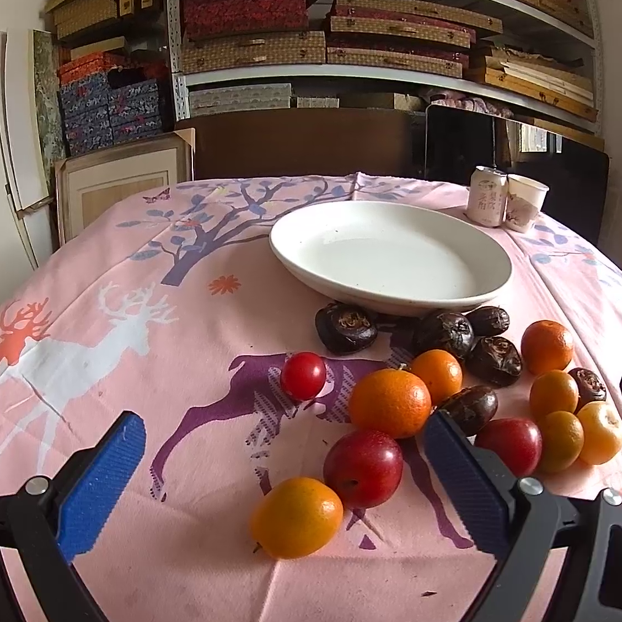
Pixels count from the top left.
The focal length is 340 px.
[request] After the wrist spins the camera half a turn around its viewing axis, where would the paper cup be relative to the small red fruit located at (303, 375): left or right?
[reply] left
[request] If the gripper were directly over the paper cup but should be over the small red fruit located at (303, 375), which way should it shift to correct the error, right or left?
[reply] left
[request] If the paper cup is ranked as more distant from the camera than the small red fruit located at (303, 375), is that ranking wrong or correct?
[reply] correct
